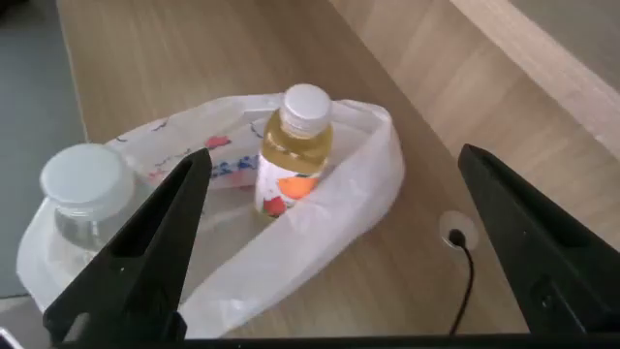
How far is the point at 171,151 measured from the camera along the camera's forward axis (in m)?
0.315

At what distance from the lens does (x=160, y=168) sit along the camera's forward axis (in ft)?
1.007

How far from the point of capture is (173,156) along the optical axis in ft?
1.035
